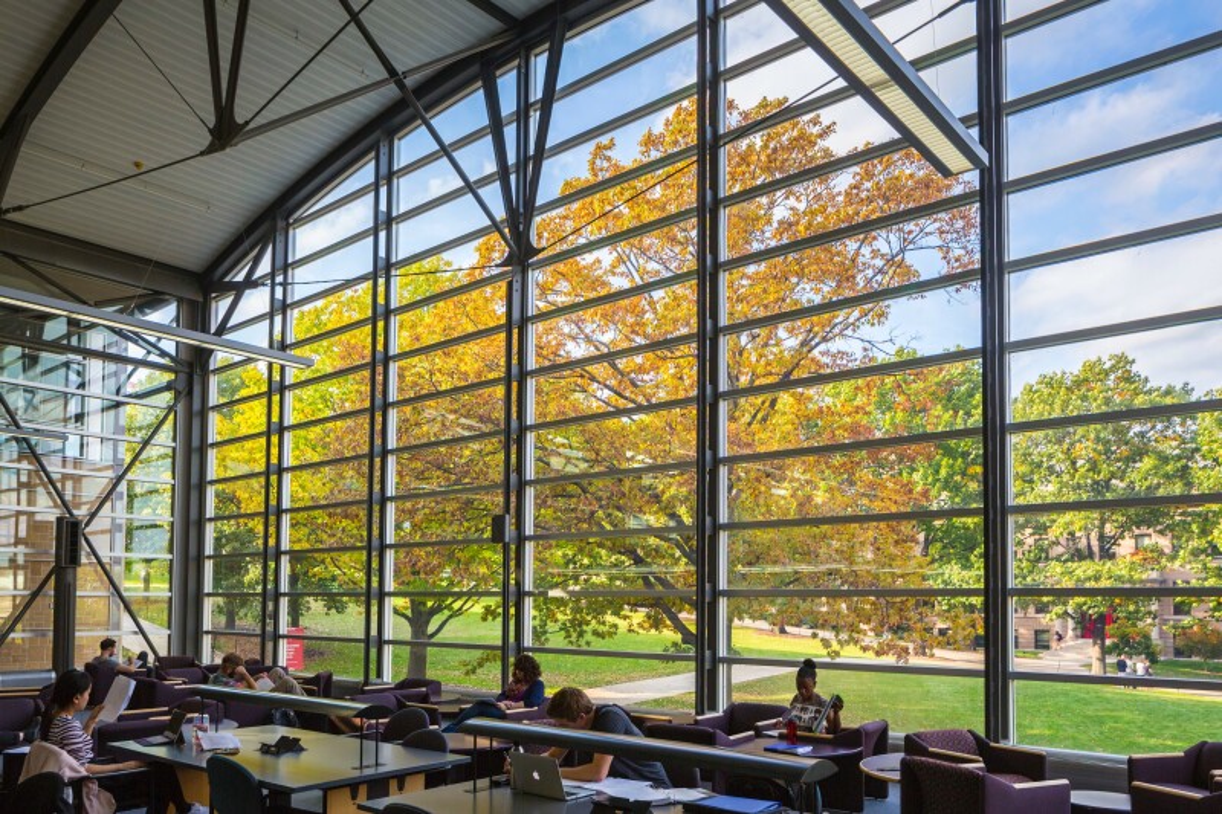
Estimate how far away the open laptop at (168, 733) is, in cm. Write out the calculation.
Edge pixels: (144, 745), (184, 711)
Actual size: about 34.3 cm
Apparent size = sqrt((184 - 144)^2 + (745 - 711)^2) = 52 px
Focal length: about 1130 px
Distance from the camera = focal length * actual size / apparent size = 1130 * 34.3 / 52 = 745.4 cm
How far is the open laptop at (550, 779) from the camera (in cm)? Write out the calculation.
Edge pixels: (509, 775), (594, 792)
Actual size: about 39.5 cm
Apparent size = sqrt((594 - 509)^2 + (792 - 775)^2) = 87 px
Distance from the camera = focal length * actual size / apparent size = 1130 * 39.5 / 87 = 513.0 cm
